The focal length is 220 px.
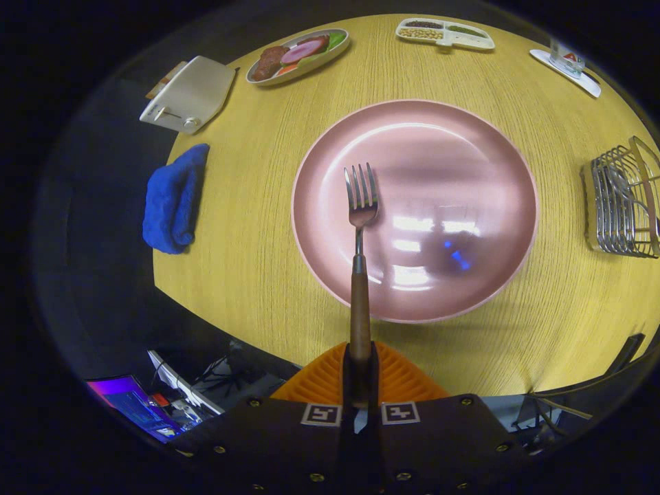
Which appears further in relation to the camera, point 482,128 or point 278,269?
point 278,269

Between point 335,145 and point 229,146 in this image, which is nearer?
point 335,145

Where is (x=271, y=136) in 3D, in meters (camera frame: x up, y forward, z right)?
(0.163, 0.247, -0.081)

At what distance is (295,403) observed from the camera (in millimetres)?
66

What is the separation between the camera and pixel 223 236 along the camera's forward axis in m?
0.28

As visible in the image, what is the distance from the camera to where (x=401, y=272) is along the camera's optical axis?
0.17 m

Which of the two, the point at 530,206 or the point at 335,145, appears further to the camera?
the point at 335,145

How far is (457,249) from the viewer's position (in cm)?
15.3

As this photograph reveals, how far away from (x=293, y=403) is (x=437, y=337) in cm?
14.8

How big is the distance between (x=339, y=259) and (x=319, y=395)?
134mm

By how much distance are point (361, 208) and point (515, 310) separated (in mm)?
170

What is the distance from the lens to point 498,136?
0.12 m

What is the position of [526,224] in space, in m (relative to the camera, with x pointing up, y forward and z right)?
(0.021, 0.114, 0.144)

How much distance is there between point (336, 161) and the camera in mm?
198

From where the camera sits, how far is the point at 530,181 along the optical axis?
0.11m

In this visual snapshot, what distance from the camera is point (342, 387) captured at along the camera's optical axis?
0.279 feet

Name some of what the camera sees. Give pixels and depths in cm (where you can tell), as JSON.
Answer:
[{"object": "white toaster", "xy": [190, 95]}, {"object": "wooden table", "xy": [247, 261], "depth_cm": 26.0}, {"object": "blue cloth", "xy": [174, 199]}, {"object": "fork", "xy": [359, 221], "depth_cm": 17.4}, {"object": "divided tray", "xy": [445, 32]}, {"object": "small white tray", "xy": [588, 85]}]

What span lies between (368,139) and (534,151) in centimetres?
16.3
